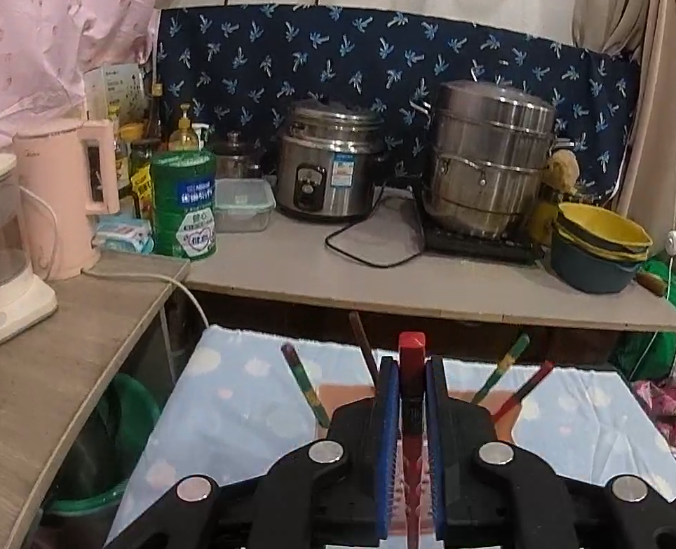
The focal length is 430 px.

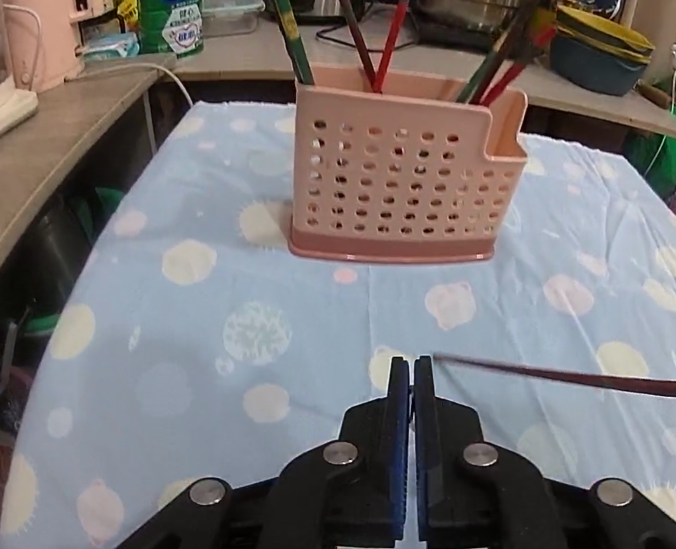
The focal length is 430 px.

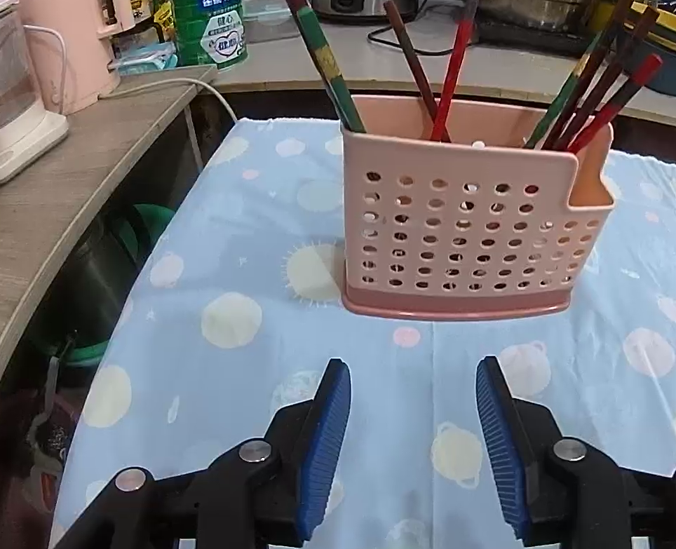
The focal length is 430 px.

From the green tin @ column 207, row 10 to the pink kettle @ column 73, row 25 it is 21.9 cm.
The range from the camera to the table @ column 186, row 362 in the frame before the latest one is 28.4 cm.
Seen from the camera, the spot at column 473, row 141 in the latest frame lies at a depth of 27.7 cm.
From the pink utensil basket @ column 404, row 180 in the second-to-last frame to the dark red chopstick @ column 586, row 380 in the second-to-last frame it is 20.6 cm.
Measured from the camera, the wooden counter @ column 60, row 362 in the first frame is 45.9 cm away.
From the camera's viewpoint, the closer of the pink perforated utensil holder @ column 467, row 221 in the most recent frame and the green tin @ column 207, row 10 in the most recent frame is the pink perforated utensil holder.
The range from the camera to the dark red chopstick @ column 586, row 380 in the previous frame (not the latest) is 28.0 cm.
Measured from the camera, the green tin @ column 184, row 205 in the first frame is 71.8 cm away.
